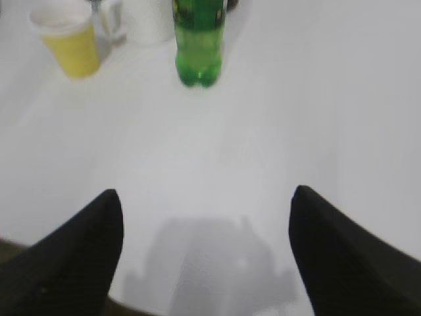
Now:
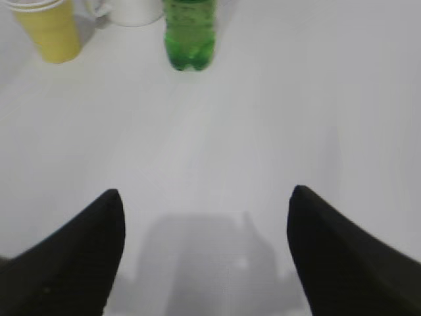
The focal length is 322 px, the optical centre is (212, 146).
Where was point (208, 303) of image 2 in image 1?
[208, 300]
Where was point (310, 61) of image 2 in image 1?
[309, 79]
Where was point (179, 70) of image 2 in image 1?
[189, 87]
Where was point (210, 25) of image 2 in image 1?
[216, 47]
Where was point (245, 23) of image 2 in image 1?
[250, 43]
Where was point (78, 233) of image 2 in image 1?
on the gripper
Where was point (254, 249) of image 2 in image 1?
[252, 253]
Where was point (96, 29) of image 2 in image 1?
[113, 48]
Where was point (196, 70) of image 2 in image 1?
[204, 87]
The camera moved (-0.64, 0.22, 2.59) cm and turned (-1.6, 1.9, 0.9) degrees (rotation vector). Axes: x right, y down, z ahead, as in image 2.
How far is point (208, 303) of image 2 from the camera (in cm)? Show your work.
Same point in image 1: (208, 300)
Lens distortion: small
With the camera's turn undone = (208, 300) rotated by (1.6, -1.9, -0.9) degrees = (200, 289)
Disparity in y = 289 - 303 = -14 px
Pixels from centre = 289 - 146 = 143 px
Depth = (focal length · move down - pixels from centre · move ahead) / disparity = (322 · 0.22 - 143 · 2.59) / (-14) = (70.84 - 370.37) / (-14) = -299.53 / (-14) = 21.4 cm
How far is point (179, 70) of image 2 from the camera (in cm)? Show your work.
Same point in image 1: (189, 87)
Lens distortion: small
With the camera's turn undone = (189, 87) rotated by (1.6, -1.9, -0.9) degrees = (177, 78)
Disparity in y = 78 - 70 = 8 px, too small to triangulate
Depth by eye ≈ 33.2 cm
